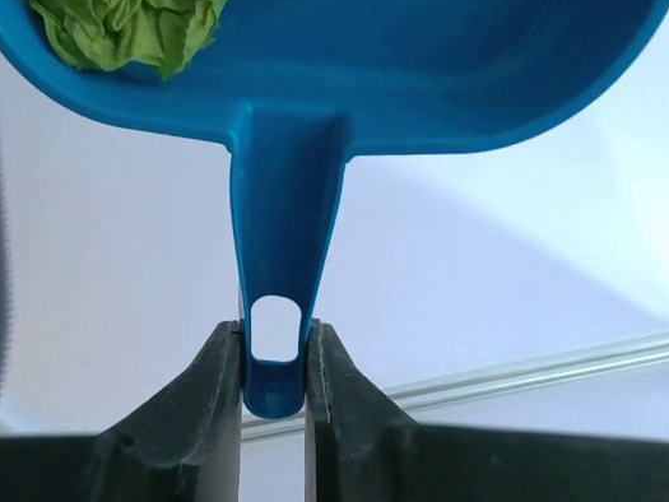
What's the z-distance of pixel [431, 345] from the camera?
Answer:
approx. 72.2 cm
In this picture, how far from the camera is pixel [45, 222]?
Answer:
approx. 43.2 cm
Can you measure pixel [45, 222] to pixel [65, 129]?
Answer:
approx. 10.1 cm
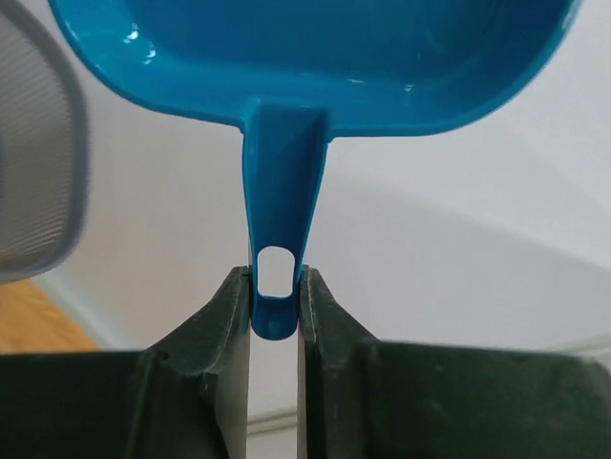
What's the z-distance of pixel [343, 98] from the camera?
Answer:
approx. 10.7 cm
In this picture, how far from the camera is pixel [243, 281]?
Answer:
approx. 12.5 cm
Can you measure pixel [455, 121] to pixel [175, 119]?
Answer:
approx. 43.6 cm
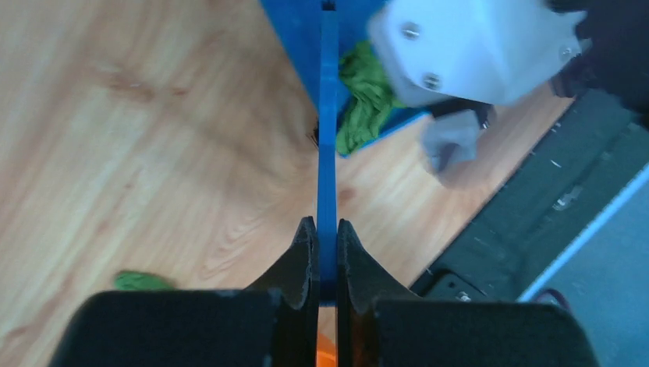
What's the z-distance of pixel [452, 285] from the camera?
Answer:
approx. 32.2 cm
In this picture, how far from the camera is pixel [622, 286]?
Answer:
approx. 38.1 cm
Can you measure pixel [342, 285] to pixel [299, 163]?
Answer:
approx. 18.5 cm
